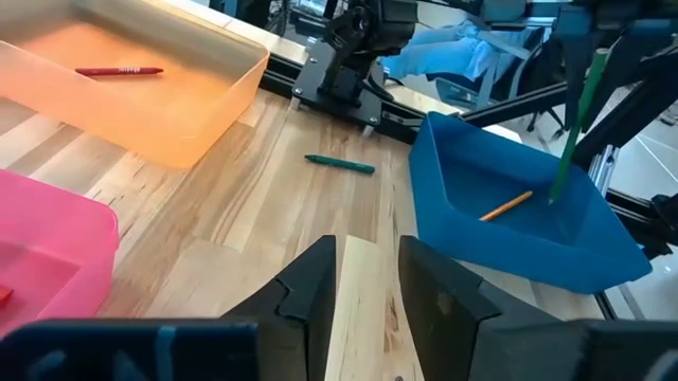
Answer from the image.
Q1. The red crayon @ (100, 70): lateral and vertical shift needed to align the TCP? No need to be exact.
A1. To center the red crayon @ (100, 70) on the tool axis, the gripper moves 288 mm to the left and 56 mm up.

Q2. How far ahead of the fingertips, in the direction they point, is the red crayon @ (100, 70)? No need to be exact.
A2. The remaining forward travel before the fingers are even with the red crayon @ (100, 70) is 316 mm.

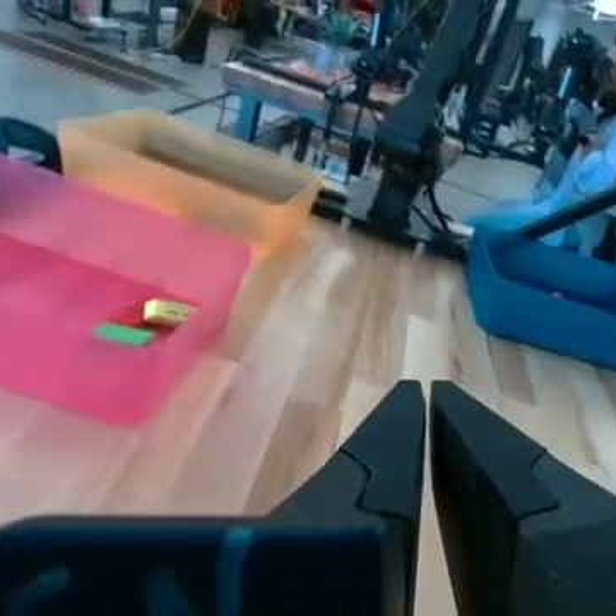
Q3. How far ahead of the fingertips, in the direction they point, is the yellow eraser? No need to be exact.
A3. The remaining forward travel before the fingers are even with the yellow eraser is 321 mm.

